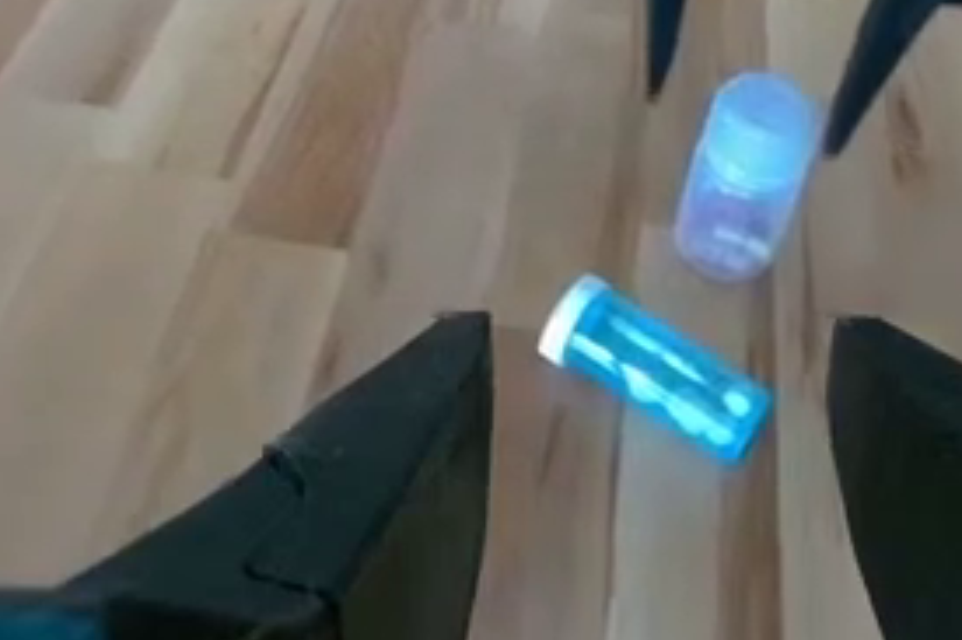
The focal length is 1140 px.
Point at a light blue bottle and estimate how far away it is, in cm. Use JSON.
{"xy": [606, 340], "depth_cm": 31.7}
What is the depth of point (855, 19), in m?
0.469
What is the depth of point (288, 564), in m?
0.060
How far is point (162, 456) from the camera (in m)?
0.296
